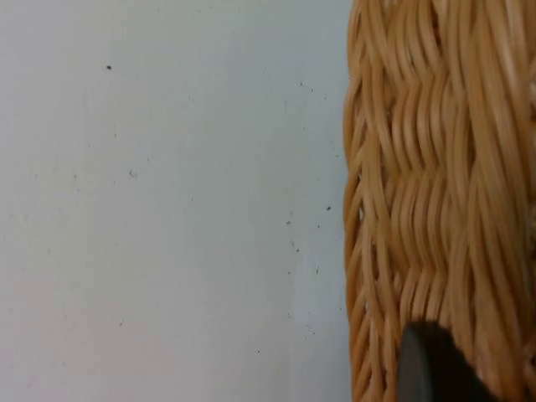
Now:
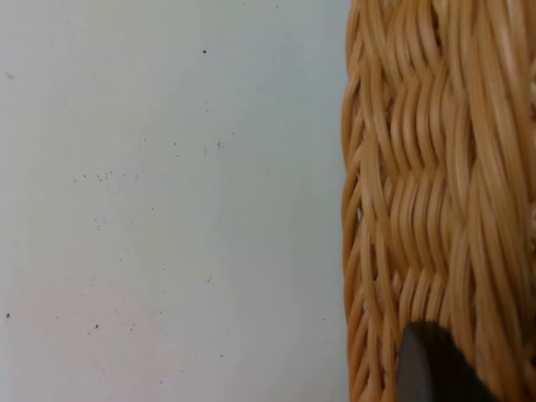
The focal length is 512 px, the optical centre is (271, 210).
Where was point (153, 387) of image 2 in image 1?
out of view
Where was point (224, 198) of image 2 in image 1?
[159, 238]
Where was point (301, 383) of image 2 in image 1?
out of view
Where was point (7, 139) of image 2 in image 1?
out of view
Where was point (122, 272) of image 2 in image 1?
[36, 332]
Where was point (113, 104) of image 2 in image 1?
[21, 142]
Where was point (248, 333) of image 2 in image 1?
[187, 384]
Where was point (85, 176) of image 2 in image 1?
out of view
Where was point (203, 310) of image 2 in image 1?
[134, 364]
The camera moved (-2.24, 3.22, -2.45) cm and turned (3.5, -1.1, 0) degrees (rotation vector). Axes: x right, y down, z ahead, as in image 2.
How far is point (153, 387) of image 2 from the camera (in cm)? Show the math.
In image 1: out of view, so can't triangulate
Depth by eye ≈ 22.9 cm
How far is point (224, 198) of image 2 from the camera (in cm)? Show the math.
In image 1: (159, 238)
Lens distortion: small
With the camera's turn undone = (159, 238) rotated by (-3.5, 1.1, 0) degrees = (169, 269)
Parallax in y = 269 − 198 = 71 px
Pixels from centre = 269 − 210 = 59 px
Depth = (focal length × move down − pixels from centre × move ahead) ÷ parallax = (512 × 3.22 − 59 × (-2.45)) ÷ 71 = (1648.64 − (-144.55)) ÷ 71 = 1793.19 ÷ 71 = 25.3 cm
